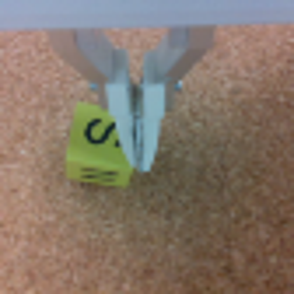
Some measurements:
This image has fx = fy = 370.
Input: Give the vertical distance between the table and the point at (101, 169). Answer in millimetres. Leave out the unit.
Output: 36
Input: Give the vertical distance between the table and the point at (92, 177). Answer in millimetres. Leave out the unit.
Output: 18
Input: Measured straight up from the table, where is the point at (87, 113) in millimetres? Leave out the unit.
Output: 50
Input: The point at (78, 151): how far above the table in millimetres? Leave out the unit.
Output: 46
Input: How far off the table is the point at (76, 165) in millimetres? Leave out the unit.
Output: 36
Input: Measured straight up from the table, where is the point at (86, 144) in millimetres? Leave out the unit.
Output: 46
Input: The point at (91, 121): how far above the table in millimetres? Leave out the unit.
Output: 49
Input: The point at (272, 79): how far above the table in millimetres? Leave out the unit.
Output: 0
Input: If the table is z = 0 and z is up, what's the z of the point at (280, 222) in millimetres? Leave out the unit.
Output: 0
